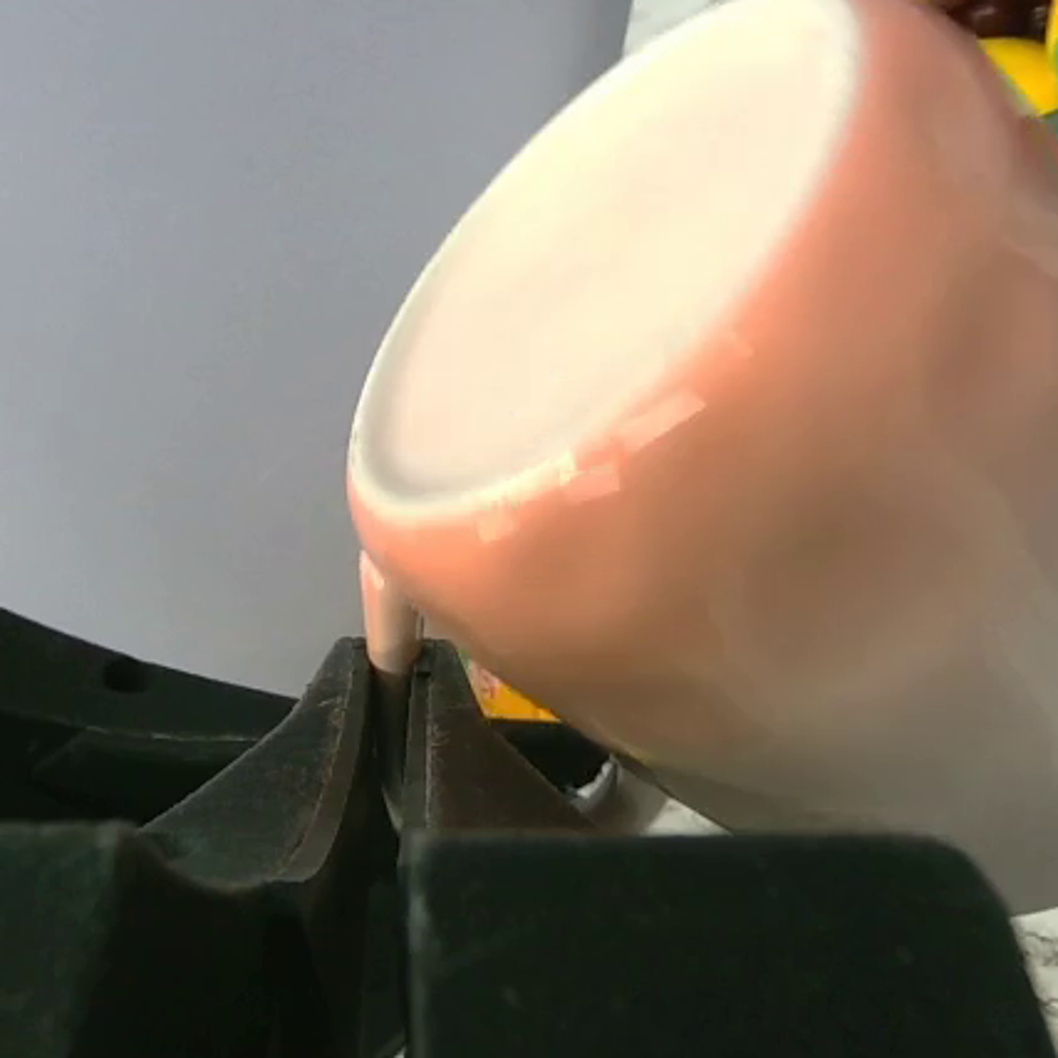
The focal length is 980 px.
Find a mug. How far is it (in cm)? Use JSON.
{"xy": [828, 407], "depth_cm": 7.8}
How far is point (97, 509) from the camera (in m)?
0.703
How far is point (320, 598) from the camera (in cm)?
77.4
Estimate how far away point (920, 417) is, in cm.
7.9
